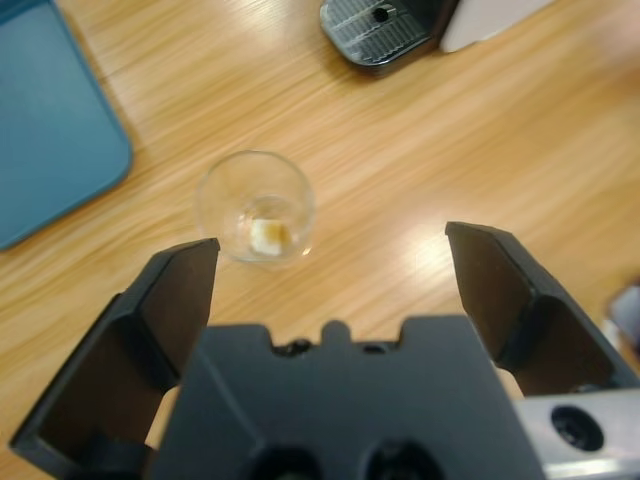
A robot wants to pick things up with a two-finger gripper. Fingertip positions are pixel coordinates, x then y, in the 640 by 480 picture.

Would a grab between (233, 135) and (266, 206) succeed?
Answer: Yes

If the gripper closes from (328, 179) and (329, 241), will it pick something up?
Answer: No

